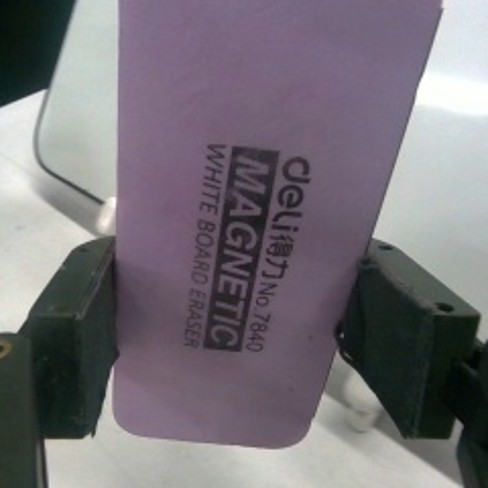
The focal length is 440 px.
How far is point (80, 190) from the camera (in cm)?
29.3
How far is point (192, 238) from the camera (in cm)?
8.6
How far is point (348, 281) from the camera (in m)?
0.09
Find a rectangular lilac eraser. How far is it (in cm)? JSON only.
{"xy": [267, 86], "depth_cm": 7.2}
